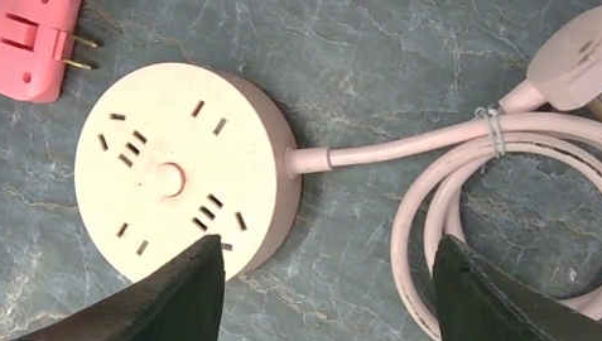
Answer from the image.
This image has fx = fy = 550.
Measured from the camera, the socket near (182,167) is 23.7 centimeters away.
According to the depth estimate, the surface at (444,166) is 20.7 centimeters from the camera.
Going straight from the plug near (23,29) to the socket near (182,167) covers 11.8 centimeters.
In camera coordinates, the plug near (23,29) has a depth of 27.8 centimeters.
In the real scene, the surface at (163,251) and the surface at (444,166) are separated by 12.6 centimeters, point to point.
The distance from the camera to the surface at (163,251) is 24.2 centimeters.
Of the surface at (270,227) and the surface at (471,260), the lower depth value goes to the surface at (471,260).
